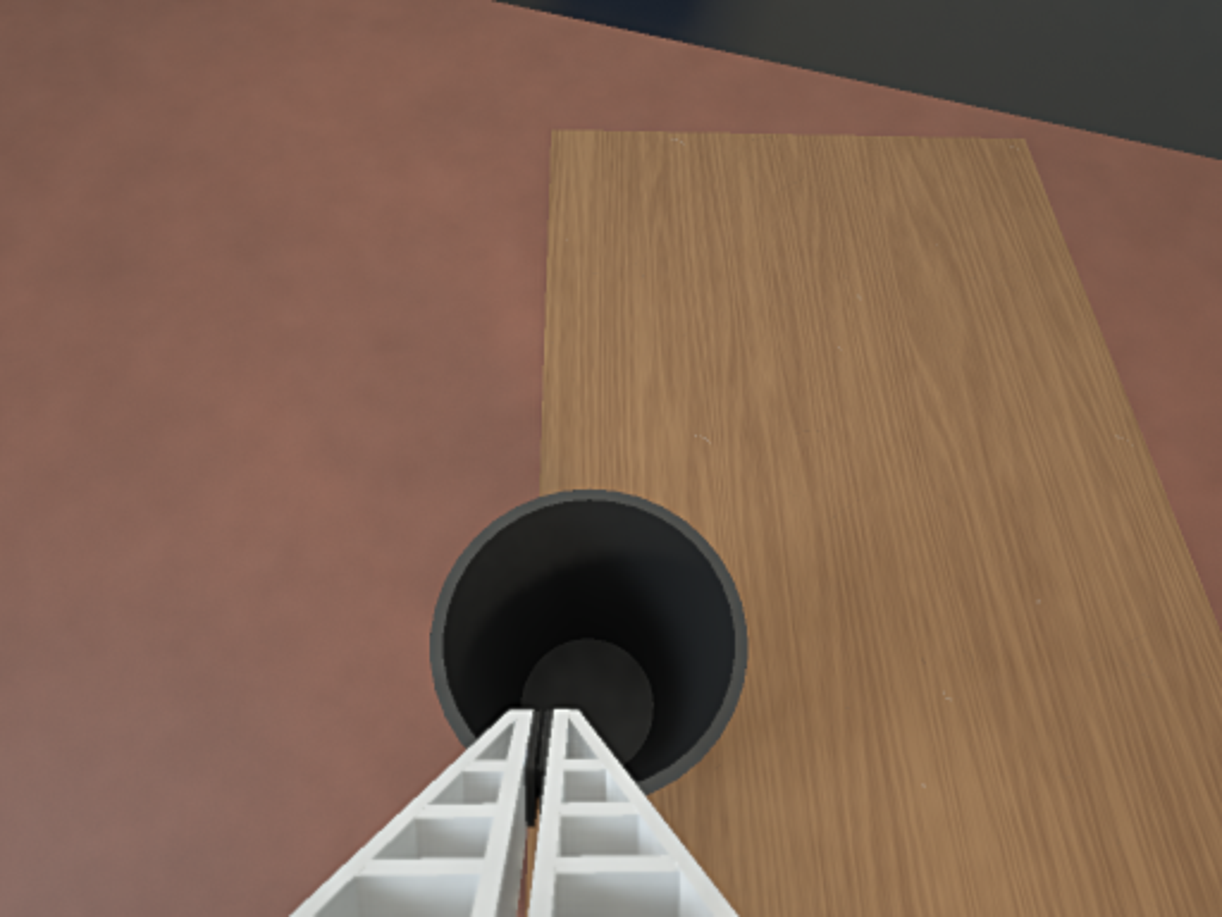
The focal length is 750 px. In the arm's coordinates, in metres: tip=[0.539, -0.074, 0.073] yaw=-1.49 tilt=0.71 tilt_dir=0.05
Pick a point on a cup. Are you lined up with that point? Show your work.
Cup: at (595, 629)
Spot straight below the gripper: (557, 778)
Offset right in the picture ≈ 0.011 m
Offset up in the picture ≈ 0.052 m
Picture right, in the arm's axes = (cos(yaw), sin(yaw)) = (cos(-1.49), sin(-1.49)) = (0.081, -0.997)
Picture up, in the arm's axes = (-sin(yaw), cos(yaw)) = (0.997, 0.081)
Move = offset right * picture right + offset up * picture up = 0.011 * (0.081, -0.997) + 0.052 * (0.997, 0.081) = (0.053, -0.007) m
Goal = tip + move = (0.539, -0.074) + (0.053, -0.007) = (0.592, -0.081) m
Length of the move = sqrt(0.053^2 + (-0.007)^2) = 0.053 m
Lined up (within 0.02 m)? 0.053 >= 0.02, so no
